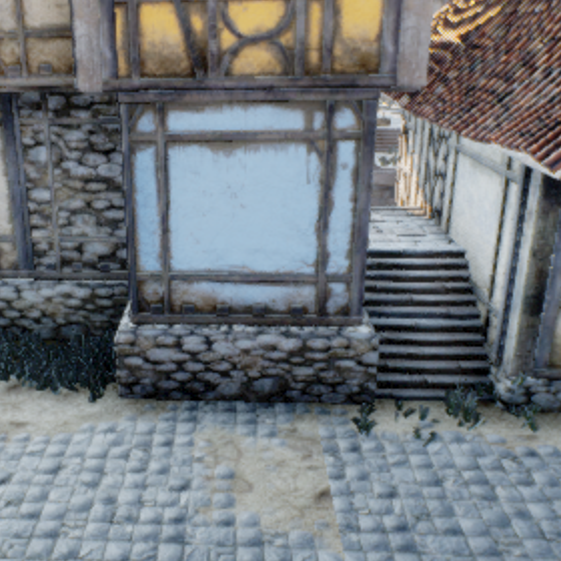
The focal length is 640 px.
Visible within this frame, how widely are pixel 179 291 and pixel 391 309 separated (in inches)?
124

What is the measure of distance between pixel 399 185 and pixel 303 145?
6688mm

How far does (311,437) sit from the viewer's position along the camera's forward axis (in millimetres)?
7968

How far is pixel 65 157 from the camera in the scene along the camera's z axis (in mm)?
9019

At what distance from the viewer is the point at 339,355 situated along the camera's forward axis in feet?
27.7

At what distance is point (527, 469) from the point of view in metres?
7.69

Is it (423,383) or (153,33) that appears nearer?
(153,33)

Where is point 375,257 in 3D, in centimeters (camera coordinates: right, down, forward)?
(138, -37, 1008)

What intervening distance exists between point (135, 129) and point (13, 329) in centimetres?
430

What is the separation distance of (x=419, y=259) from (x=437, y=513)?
164 inches

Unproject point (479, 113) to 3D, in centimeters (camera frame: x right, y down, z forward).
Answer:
(255, -222, 883)

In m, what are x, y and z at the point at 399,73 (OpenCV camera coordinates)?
(1.32, -2.39, 7.53)

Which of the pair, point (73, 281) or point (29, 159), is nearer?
point (29, 159)

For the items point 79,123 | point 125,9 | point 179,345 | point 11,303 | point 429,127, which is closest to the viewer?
point 125,9

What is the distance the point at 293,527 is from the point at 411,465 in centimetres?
173

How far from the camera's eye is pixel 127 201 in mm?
7728

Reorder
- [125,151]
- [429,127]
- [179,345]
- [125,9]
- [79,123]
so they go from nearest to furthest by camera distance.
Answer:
[125,9]
[125,151]
[179,345]
[79,123]
[429,127]

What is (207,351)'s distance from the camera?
327 inches

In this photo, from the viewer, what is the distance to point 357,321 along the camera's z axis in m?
8.52

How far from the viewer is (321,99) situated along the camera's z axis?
24.4ft

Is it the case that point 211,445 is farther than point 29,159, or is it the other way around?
point 29,159

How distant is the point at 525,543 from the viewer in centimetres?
664

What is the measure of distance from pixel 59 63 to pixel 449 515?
276 inches
